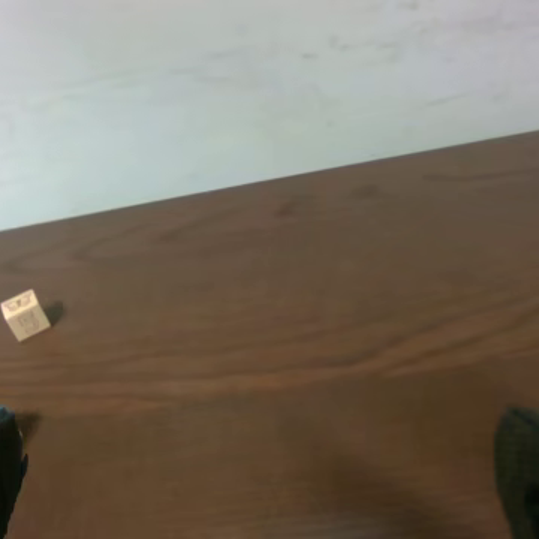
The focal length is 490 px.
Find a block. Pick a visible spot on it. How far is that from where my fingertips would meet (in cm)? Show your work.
Where the fingertips would meet: pixel (248, 446), depth: about 9.5 cm
Block: pixel (23, 313), depth: about 42.6 cm
Ahead = object depth - fingertip depth = 42.6 - 9.5 = 33.1 cm
Right of the fingertips: about -19.9 cm
Down from the fingertips: about 0.6 cm
Total distance = sqrt(ahead^2 + right^2 + down^2) = sqrt(33.1^2 + (-19.9)^2 + 0.6^2) = 38.6 cm
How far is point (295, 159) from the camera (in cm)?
62.7
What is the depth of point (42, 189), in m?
0.664
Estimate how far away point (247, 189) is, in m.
0.609
